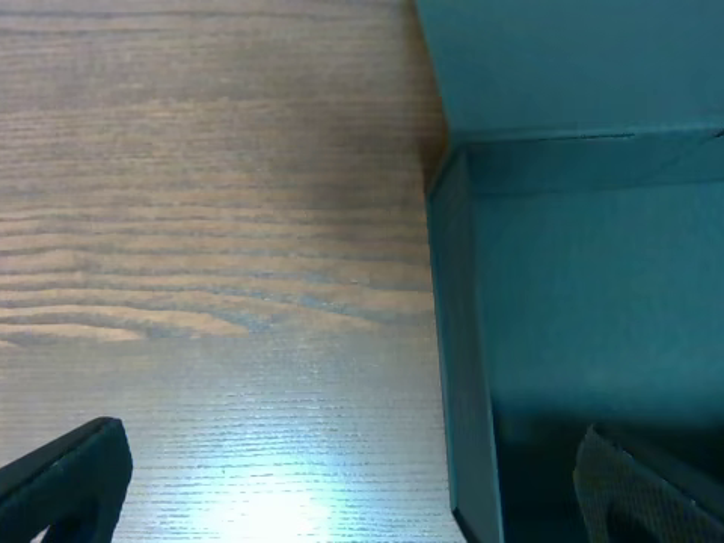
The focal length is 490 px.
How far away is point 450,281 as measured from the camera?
9.82 inches

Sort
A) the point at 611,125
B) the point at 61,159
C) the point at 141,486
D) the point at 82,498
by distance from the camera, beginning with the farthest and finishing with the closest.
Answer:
the point at 61,159 > the point at 141,486 > the point at 611,125 > the point at 82,498

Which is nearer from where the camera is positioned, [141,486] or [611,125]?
[611,125]

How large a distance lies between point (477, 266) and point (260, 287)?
13.1cm

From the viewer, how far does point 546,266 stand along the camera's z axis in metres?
0.285

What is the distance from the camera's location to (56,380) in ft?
0.895

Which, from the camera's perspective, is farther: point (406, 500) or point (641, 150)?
point (406, 500)

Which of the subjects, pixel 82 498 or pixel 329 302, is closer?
pixel 82 498

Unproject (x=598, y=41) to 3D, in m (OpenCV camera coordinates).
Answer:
(0.118, -0.115, 0.247)

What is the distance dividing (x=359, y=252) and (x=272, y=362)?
8.0 cm

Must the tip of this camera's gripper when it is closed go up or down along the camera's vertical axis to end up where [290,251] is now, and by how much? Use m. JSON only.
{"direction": "up", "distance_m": 0.046}

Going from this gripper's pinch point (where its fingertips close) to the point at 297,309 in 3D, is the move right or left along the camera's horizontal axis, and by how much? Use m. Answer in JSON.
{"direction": "left", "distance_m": 0.033}

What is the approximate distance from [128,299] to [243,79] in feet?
0.488

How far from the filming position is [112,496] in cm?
8.9

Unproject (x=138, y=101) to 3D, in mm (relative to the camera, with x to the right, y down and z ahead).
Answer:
(-137, -104, 294)

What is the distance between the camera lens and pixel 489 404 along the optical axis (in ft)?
0.652

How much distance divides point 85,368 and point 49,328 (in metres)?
0.032

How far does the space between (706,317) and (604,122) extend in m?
0.146

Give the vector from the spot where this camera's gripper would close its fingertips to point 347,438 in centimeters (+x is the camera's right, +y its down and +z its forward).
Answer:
(-0.5, 5.9, 17.8)

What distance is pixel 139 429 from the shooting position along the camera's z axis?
271 millimetres

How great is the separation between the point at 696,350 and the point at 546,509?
0.124 m

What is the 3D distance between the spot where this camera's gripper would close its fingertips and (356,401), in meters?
0.184

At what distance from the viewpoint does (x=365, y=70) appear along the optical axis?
0.300m

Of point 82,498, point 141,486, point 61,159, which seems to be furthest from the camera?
point 61,159

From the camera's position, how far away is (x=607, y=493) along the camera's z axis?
86mm

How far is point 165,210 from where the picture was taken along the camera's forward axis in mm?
286

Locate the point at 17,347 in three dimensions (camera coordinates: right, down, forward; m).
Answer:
(-0.198, 0.044, 0.275)
